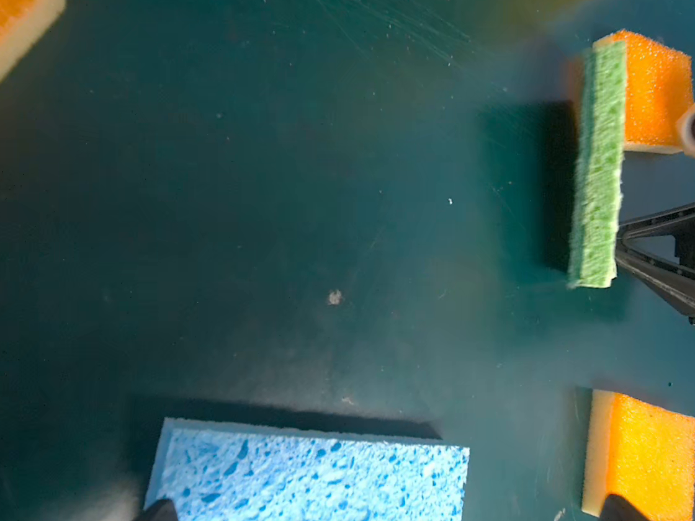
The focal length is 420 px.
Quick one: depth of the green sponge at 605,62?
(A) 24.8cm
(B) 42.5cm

(A)

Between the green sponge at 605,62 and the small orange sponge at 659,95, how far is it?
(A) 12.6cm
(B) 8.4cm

(B)

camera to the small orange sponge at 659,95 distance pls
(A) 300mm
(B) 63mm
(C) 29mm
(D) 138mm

(A)

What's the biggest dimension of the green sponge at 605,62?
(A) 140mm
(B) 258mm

(A)

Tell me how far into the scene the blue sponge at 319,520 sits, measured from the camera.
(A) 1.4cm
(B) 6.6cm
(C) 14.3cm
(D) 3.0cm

(C)

